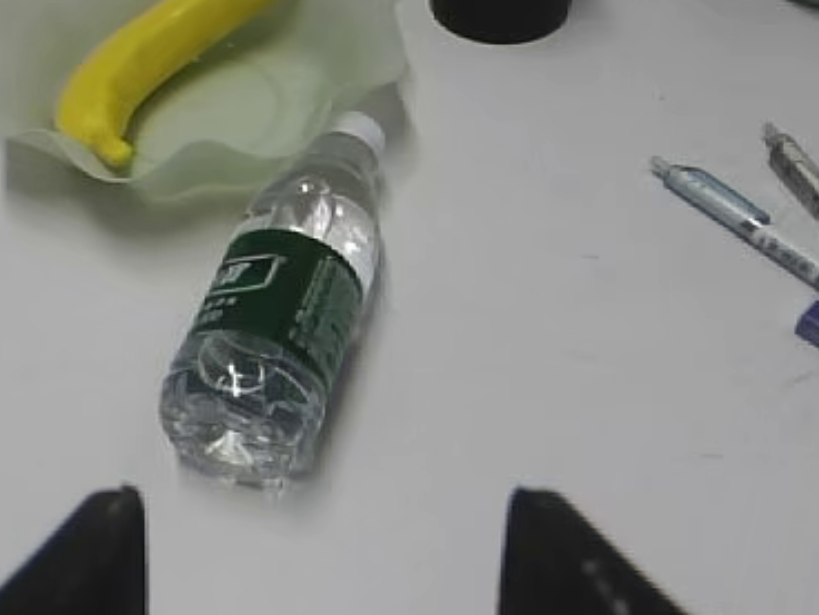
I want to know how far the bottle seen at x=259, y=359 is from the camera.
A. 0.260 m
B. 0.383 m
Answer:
B
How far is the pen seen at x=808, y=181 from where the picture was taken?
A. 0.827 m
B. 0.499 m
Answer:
B
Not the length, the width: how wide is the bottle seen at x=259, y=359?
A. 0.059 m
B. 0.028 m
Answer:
A
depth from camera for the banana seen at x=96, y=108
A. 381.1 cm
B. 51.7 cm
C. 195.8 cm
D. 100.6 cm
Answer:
B
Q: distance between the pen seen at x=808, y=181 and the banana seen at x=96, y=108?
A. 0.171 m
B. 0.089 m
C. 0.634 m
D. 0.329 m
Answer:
D
